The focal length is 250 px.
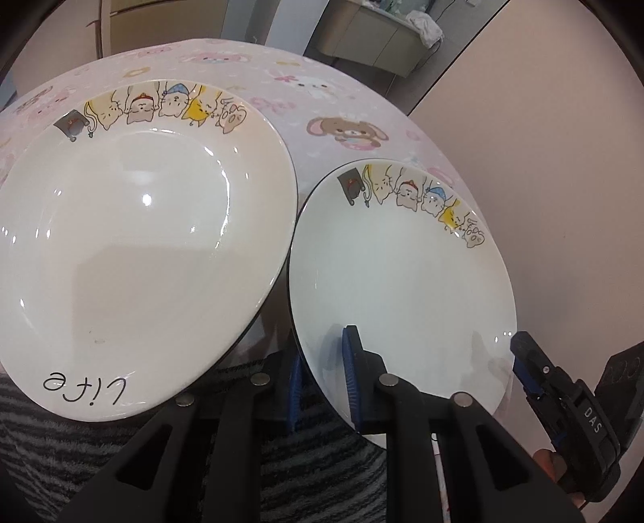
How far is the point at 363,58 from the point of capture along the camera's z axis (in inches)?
43.17

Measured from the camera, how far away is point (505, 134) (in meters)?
0.27

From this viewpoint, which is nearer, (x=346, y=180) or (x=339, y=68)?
(x=346, y=180)

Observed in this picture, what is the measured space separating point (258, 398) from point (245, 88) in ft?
0.86

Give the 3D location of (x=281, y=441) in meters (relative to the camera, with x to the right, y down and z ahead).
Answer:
(-0.016, 0.070, 0.081)

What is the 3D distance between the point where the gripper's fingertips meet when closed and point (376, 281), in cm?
5.0

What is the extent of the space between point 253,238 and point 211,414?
0.254 ft

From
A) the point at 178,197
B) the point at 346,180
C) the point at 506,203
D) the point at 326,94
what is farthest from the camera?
the point at 506,203

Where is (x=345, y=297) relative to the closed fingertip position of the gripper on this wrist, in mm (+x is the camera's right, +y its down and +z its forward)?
(14, -18, 8)

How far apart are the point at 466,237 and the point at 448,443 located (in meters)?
0.19

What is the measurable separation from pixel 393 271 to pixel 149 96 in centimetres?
22.1

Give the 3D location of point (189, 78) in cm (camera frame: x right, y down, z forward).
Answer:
(-14.0, -20.3, 17.6)

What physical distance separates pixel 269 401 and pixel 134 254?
4.00 inches

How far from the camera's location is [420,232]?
18.5 cm

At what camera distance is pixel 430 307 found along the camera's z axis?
0.538ft

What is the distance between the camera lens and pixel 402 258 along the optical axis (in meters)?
0.17

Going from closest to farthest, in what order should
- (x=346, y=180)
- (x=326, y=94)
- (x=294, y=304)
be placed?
(x=294, y=304) < (x=346, y=180) < (x=326, y=94)

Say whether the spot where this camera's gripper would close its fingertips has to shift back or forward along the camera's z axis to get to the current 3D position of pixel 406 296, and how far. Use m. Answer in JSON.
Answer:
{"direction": "forward", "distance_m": 0.029}

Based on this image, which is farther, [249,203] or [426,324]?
[426,324]

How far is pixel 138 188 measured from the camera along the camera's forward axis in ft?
0.38

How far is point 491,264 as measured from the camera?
0.19 meters

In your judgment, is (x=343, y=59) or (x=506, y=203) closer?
(x=506, y=203)

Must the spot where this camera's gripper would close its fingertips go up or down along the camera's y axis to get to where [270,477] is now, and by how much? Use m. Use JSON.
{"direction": "down", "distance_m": 0.045}

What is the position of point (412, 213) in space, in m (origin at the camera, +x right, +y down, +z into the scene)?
(0.074, -0.044, 0.186)

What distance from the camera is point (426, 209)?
0.626ft

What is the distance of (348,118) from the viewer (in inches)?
9.02
